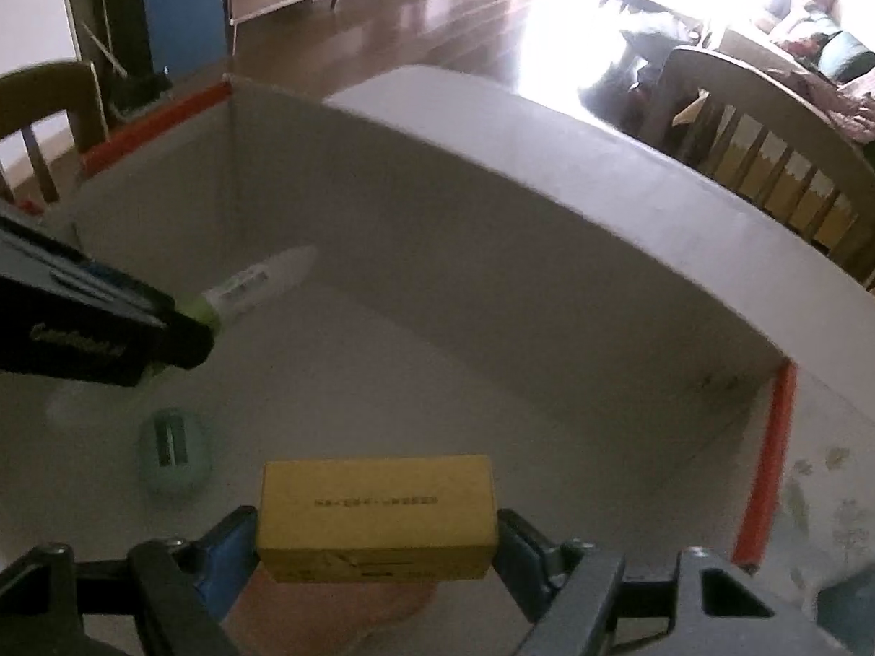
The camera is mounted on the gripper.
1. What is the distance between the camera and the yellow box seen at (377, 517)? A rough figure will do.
13 cm
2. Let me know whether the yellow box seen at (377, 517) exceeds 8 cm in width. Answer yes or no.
No
